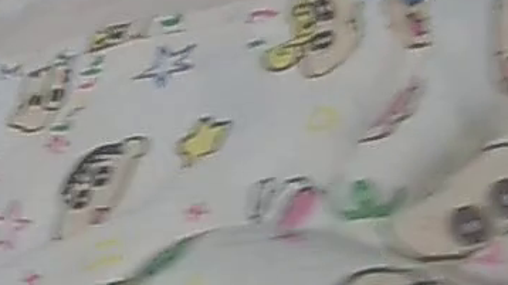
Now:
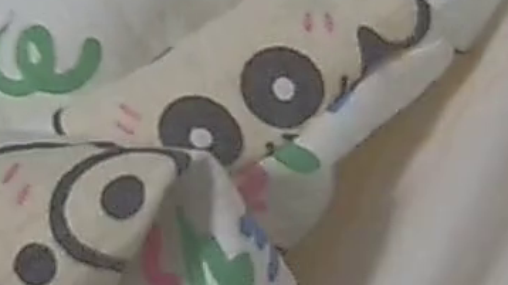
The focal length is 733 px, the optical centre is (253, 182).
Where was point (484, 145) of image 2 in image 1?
out of view
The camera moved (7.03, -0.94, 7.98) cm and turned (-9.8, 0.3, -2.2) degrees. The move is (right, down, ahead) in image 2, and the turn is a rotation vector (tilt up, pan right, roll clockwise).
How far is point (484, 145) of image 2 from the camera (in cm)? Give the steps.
Same point in image 1: out of view, so can't triangulate
Depth ≈ 11.2 cm
